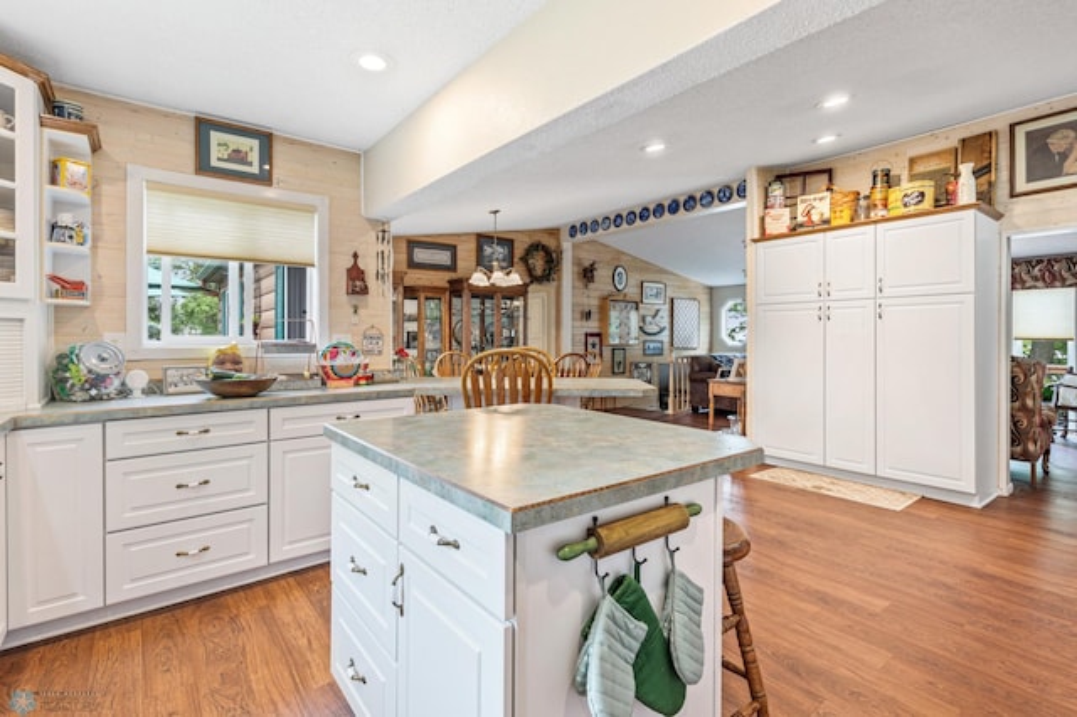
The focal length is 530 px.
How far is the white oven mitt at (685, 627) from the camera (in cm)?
106.1
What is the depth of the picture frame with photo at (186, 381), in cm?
266.8
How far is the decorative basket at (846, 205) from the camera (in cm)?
414.1
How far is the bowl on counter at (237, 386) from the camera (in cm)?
245.1
